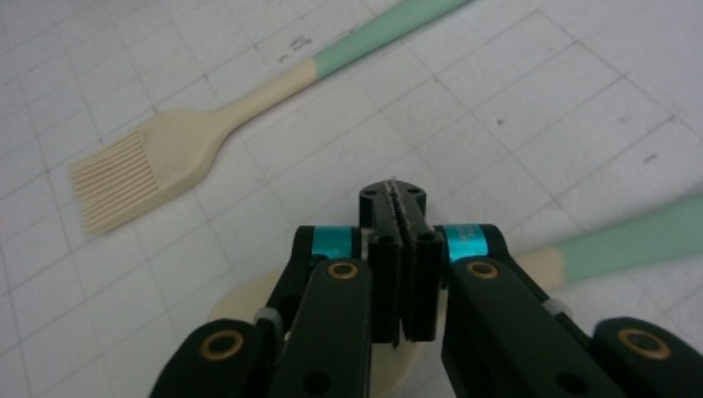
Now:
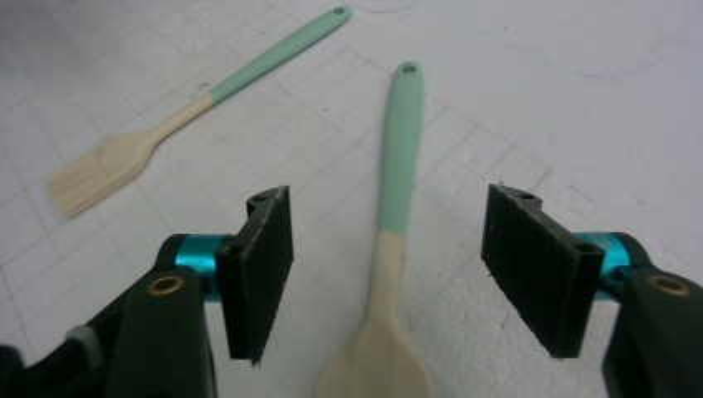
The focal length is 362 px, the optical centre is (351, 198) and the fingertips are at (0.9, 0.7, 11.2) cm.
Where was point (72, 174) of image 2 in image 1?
[106, 167]
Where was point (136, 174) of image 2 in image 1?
[196, 182]
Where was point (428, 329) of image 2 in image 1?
out of view
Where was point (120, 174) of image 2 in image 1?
[173, 182]
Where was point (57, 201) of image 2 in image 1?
[84, 207]
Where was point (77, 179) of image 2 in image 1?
[112, 177]
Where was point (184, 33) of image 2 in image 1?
out of view
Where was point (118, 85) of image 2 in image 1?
[176, 20]
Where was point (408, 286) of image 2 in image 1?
out of view
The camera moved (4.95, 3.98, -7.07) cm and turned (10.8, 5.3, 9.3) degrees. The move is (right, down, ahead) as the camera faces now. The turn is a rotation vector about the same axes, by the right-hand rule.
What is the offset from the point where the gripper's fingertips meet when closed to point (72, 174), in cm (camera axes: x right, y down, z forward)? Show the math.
In image 1: (106, 167)
Lens distortion: small
Corrected for the turn = (106, 167) rotated by (-10.8, -5.3, -9.3) degrees = (54, 282)
Parallax in y = 282 - 174 = 108 px
Pixels from centre = 282 - 198 = 84 px
Depth = (focal length * move down - pixels from centre * move ahead) / parallax = (362 * 3.98 - 84 * (-7.07)) / 108 = (1440.76 - (-593.88)) / 108 = 2034.64 / 108 = 18.8 cm
Right of the camera ~ -14.7 cm
Down from the camera ~ -1.2 cm
Offset = (right, down, depth) - fingertips = (-14.7, -1.2, 18.8) - (0.9, 0.7, 11.2) = (-15.6, -1.9, 7.6) cm
Would the fingertips close on that exact spot? no
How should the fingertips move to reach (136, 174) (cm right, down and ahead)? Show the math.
In image 1: (196, 182)
Lens distortion: small
Corrected for the turn = (196, 182) rotated by (-10.8, -5.3, -9.3) degrees = (157, 281)
Parallax in y = 281 - 174 = 107 px
Pixels from centre = 281 - 198 = 83 px
Depth = (focal length * move down - pixels from centre * move ahead) / parallax = (362 * 3.98 - 83 * (-7.07)) / 107 = (1440.76 - (-586.81)) / 107 = 2027.57 / 107 = 18.9 cm
Right of the camera = (x - centre x) * depth / focal length = (136 - 351) * 18.9 / 362 = -11.2 cm
Down from the camera = (y - centre y) * depth / focal length = (174 - 198) * 18.9 / 362 = -1.3 cm
Offset = (right, down, depth) - fingertips = (-11.2, -1.3, 18.9) - (0.9, 0.7, 11.2) = (-12.1, -2.0, 7.7) cm
Would the fingertips close on that exact spot? no
